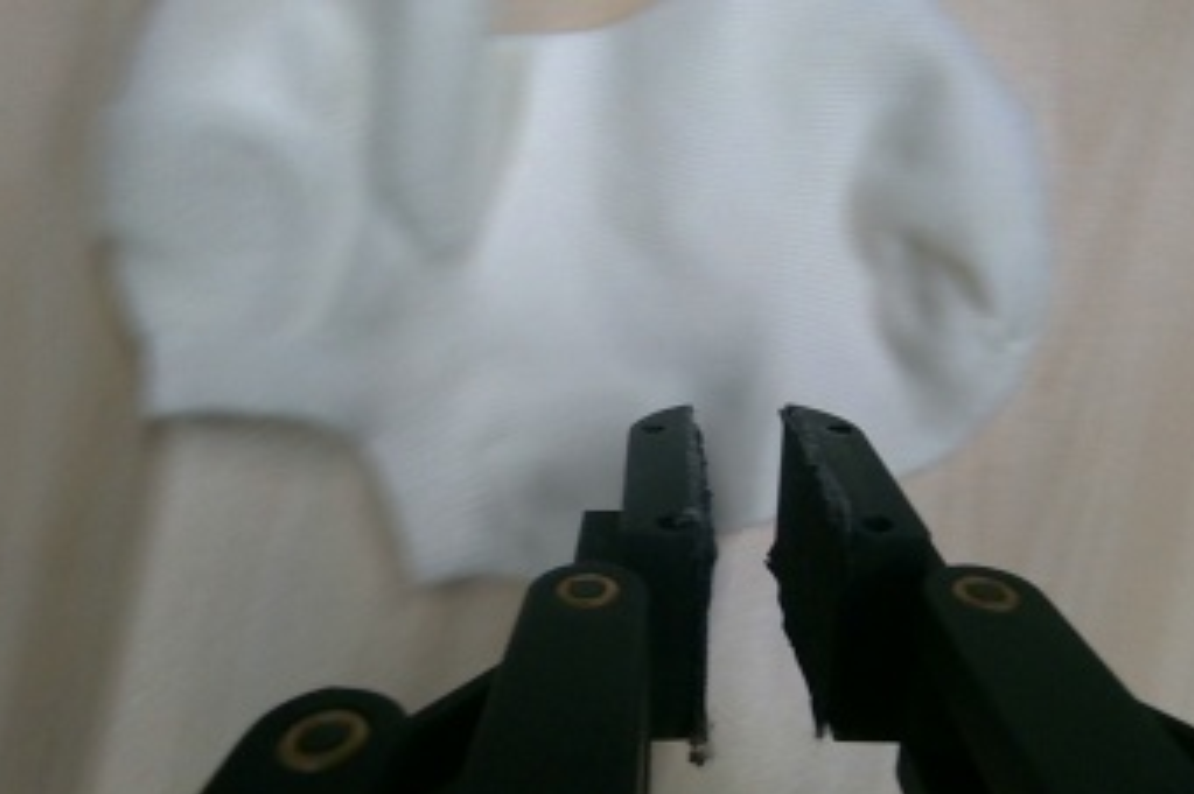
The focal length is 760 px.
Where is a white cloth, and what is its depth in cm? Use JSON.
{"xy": [484, 239], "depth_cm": 12.1}
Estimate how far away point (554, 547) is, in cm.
12.2
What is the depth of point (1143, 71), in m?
0.14
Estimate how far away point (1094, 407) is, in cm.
13.8
